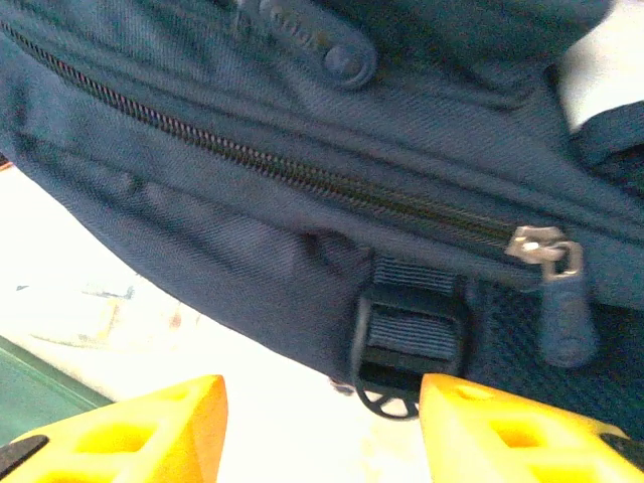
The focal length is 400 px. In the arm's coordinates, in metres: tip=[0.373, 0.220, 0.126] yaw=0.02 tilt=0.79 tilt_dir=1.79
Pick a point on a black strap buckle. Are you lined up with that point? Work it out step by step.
Black strap buckle: pixel (408, 333)
Where the gripper would land if it went straight down: (343, 391)
Error right in the picture ~ 0.020 m
Error up in the picture ~ 0.016 m
Picture right, in the arm's axes = (cos(yaw), sin(yaw)) = (cos(0.02), sin(0.02)) = (1.000, 0.020)
Picture up, in the arm's axes = (-sin(yaw), cos(yaw)) = (-0.020, 1.000)
Move = error right * picture right + error up * picture up = 0.020 * (1.000, 0.020) + 0.016 * (-0.020, 1.000) = (0.020, 0.016) m
New position = tip + move = (0.373, 0.220) + (0.020, 0.016) = (0.393, 0.236) m
Length of the move = sqrt(0.020**2 + 0.016**2) = 0.026 m
Lined up (within 0.02 m)? 0.026 >= 0.02, so no
